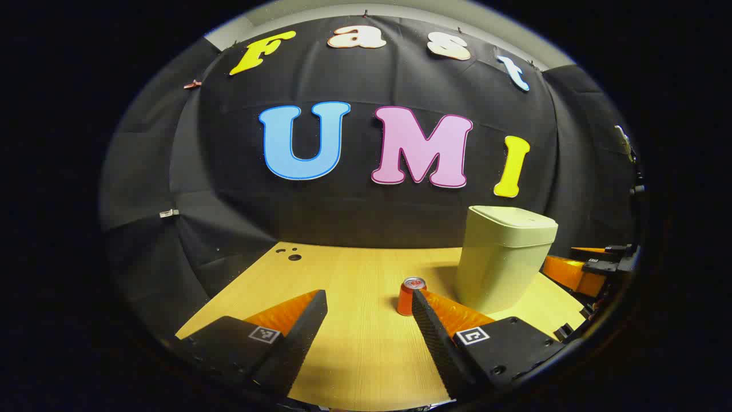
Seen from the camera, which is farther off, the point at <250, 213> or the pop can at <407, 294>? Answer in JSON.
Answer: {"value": "point at <250, 213>"}
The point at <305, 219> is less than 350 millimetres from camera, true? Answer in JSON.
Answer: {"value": false}
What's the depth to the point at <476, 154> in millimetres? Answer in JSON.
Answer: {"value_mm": 538}
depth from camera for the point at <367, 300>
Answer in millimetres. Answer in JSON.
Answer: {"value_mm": 441}
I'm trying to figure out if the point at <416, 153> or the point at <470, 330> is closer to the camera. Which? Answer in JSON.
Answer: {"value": "point at <470, 330>"}
